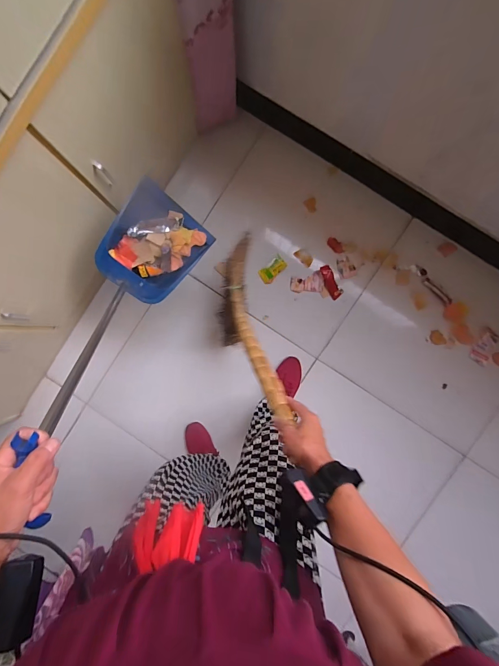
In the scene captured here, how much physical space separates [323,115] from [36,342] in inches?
46.54

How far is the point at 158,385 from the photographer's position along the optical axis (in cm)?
125.0

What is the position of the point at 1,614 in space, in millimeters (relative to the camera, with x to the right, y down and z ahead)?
(-225, 255, 279)

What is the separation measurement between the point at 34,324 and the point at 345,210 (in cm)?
109.8

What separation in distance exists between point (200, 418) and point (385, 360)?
0.715 meters

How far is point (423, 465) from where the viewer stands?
4.007 ft

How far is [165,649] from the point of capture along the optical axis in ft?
0.668

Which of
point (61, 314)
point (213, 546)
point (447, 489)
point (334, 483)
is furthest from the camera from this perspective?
point (447, 489)

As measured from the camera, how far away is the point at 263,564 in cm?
39.3

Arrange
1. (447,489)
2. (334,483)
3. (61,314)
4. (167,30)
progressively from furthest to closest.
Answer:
(447,489) > (61,314) > (167,30) > (334,483)

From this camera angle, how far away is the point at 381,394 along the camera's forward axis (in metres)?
1.284

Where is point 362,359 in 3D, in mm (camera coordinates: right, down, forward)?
(400, 100, 1251)

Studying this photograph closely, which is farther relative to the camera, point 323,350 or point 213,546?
point 323,350

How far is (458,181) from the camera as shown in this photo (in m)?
1.016

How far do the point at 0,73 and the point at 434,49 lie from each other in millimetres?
952

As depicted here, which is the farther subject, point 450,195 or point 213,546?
point 450,195

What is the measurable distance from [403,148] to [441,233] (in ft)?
1.141

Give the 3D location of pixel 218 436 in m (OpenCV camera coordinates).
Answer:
(-0.125, 0.395, 1.255)

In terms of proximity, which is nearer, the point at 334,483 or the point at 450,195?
the point at 334,483

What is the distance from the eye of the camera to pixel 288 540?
0.471 metres

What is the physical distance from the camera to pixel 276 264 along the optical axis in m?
1.196

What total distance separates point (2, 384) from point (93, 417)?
0.334 meters

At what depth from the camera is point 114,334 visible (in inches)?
47.01
